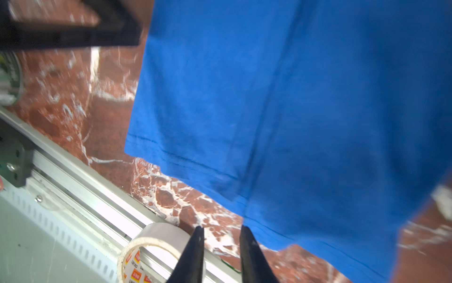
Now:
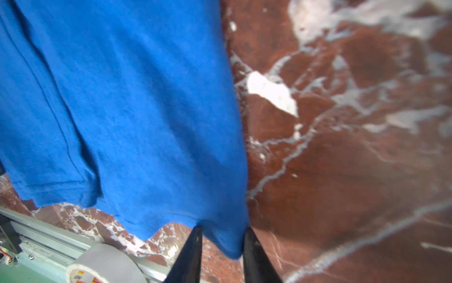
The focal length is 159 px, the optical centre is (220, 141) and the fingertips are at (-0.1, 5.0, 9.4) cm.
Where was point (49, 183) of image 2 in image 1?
[184, 158]
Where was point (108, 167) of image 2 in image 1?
[274, 180]
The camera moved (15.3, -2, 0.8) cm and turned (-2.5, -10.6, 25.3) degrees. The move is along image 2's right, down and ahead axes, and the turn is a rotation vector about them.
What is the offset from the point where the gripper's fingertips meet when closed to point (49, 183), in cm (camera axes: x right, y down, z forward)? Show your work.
Match in image 1: (184, 158)
Lens distortion: small
With the camera's turn undone = (184, 158) rotated by (2.5, 10.6, -25.3) degrees = (222, 158)
Shift in x = 222 - 49 = 173 px
Pixels from centre = 222 - 220 = 2 px
Depth = (focal length * move right - pixels from centre * move ahead) / shift = (159 * 15.3 - 2 * 0.8) / 173 = (2432.7 - 1.6) / 173 = 2431.1 / 173 = 14.1 cm
Right of the camera: about -15.3 cm
Down from the camera: about 3.4 cm
From the fingertips = (right, down, depth) - fingertips = (-15.3, 3.4, 14.1) - (-0.1, 5.0, 9.4) = (-15.2, -1.6, 4.7) cm
If I closed now, would that point be between the fingertips? no
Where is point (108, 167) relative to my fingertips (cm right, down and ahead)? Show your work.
Match in image 1: (274, 180)
Lens distortion: small
With the camera's turn undone = (274, 180) rotated by (2.5, 10.6, -25.3) degrees = (319, 140)
Shift in x = 319 - 108 = 211 px
Pixels from centre = 319 - 220 = 99 px
Depth = (focal length * move right - pixels from centre * move ahead) / shift = (159 * 15.3 - 99 * 0.8) / 211 = (2432.7 - 79.2) / 211 = 2353.5 / 211 = 11.2 cm
Right of the camera = (x - centre x) * depth / focal length = (108 - 220) * 11.2 / 159 = -7.9 cm
Down from the camera = (y - centre y) * depth / focal length = (167 - 141) * 11.2 / 159 = 1.8 cm
From the fingertips = (right, down, depth) - fingertips = (-7.9, 1.8, 11.2) - (-0.1, 5.0, 9.4) = (-7.8, -3.2, 1.8) cm
If I closed now, would that point be between the fingertips? no
